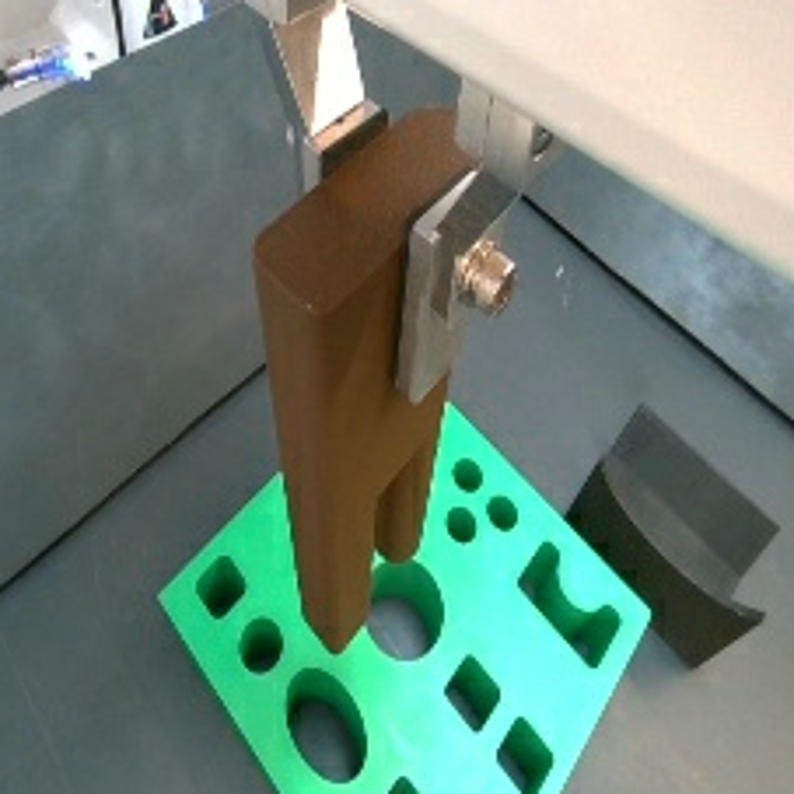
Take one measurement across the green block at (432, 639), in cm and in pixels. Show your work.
Real span: about 23.2 cm
Edge pixels: (277, 790), (559, 518)
Span in pixels = sqrt((559 - 277)^2 + (790 - 518)^2) = 392 px
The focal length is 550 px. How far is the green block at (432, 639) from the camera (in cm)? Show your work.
Depth = focal length * real span / span in pixels = 550 * 23.2 / 392 = 32.6 cm
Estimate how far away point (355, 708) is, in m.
0.333
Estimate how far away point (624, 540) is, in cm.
39.5
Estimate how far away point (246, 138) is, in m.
0.459
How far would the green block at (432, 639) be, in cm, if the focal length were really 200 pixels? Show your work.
Depth = focal length * real span / span in pixels = 200 * 23.2 / 392 = 11.8 cm
